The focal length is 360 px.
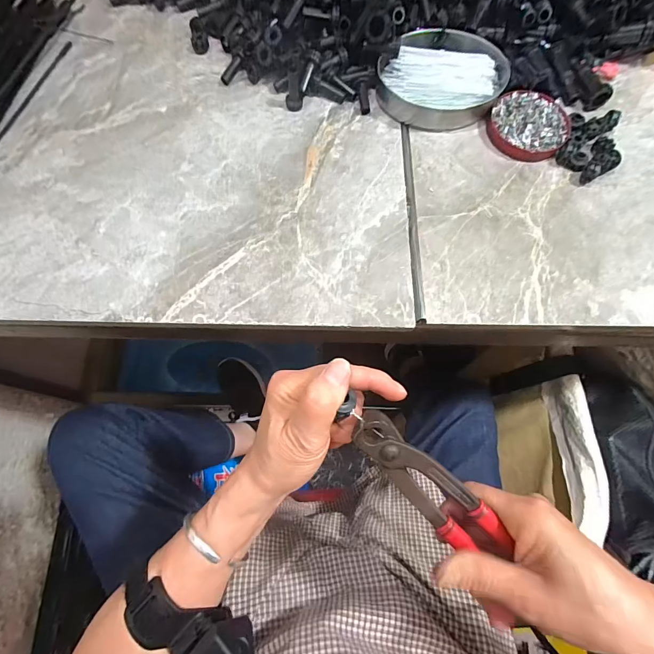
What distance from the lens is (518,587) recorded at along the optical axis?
20.5 cm

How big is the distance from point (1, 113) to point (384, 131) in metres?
0.39

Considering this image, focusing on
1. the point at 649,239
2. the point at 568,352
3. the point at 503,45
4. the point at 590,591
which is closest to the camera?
the point at 590,591

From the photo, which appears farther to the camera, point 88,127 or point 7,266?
point 88,127

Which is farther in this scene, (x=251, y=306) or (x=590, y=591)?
(x=251, y=306)

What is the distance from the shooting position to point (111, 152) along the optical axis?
37.4 centimetres

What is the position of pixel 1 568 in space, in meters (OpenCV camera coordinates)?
(-0.626, 0.467, 0.639)

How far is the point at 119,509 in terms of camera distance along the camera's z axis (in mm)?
405

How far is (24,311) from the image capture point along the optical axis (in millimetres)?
309

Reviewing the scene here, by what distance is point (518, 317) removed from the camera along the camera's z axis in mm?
332

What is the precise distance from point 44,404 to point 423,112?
2.976ft

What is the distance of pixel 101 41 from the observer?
423mm

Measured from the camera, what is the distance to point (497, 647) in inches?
13.65

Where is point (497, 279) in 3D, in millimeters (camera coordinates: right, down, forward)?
(158, -42, 346)

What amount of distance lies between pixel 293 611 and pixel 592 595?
0.980ft

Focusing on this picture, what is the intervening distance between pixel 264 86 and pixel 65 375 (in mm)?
795

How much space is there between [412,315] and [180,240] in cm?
22.6

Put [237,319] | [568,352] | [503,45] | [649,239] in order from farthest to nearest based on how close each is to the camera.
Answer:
[568,352]
[503,45]
[649,239]
[237,319]

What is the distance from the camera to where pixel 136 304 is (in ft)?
1.04

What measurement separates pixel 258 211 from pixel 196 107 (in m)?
0.14

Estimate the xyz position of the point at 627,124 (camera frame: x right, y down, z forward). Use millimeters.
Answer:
(325, -216, 421)

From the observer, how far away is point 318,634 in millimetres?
315
